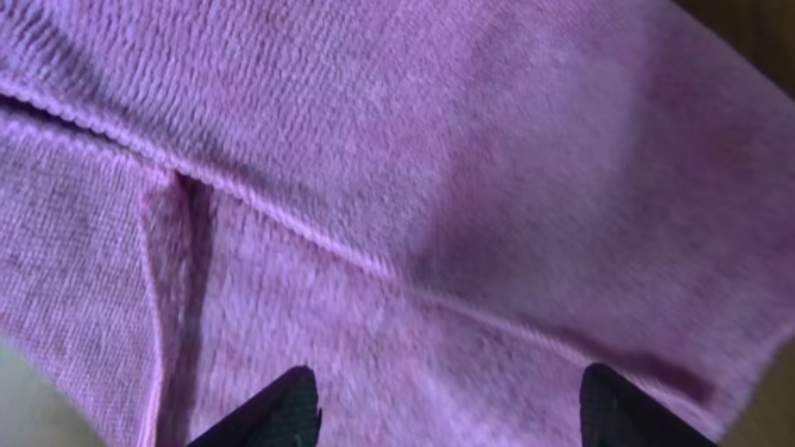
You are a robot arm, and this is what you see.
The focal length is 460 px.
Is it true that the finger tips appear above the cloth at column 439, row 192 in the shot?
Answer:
No.
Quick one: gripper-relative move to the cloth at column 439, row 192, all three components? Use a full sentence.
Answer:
The fingertips will meet the cloth after a gripper-frame move of 1 millimeter left, 27 millimeters up and 54 millimeters forward.
